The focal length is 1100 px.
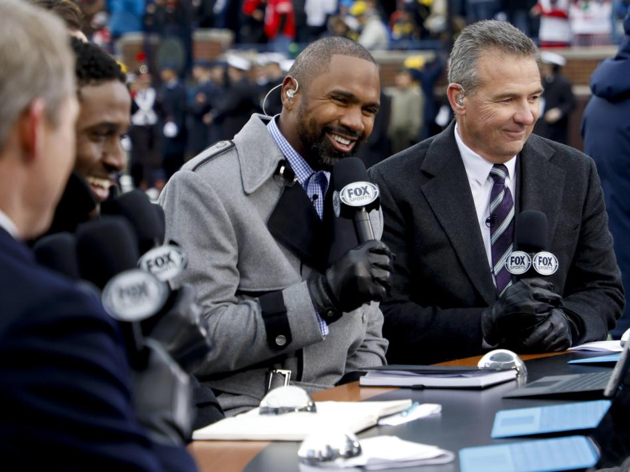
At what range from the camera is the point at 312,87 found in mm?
3664

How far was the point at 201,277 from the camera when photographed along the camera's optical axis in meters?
3.30

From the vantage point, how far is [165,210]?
11.4ft

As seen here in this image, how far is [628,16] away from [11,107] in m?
5.27

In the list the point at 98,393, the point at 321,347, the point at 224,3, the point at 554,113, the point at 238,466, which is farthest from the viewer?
the point at 224,3

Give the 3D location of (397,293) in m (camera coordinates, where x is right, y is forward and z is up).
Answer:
(0.31, 4.10, -0.21)

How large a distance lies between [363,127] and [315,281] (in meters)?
0.66

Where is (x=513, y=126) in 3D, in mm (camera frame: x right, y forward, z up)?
(752, 4149, 417)

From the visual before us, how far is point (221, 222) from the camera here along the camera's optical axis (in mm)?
3392

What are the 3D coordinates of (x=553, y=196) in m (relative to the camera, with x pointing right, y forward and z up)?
(0.91, 4.17, 0.15)

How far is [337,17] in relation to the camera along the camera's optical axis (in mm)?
20703

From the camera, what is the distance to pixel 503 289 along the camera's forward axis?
4.06m

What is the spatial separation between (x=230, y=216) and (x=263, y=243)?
135mm

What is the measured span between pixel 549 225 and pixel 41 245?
2784 mm

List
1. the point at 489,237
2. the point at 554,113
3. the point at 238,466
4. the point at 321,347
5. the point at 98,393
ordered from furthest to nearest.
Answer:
the point at 554,113 → the point at 489,237 → the point at 321,347 → the point at 238,466 → the point at 98,393

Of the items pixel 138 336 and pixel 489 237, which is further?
pixel 489 237

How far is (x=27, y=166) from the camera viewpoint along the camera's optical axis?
1.44 m

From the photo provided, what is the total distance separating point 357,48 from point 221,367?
1.20 meters

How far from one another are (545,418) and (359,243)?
35.1 inches

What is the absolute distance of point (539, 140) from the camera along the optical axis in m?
4.40

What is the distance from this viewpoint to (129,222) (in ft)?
7.20

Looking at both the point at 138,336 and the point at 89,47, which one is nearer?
the point at 138,336
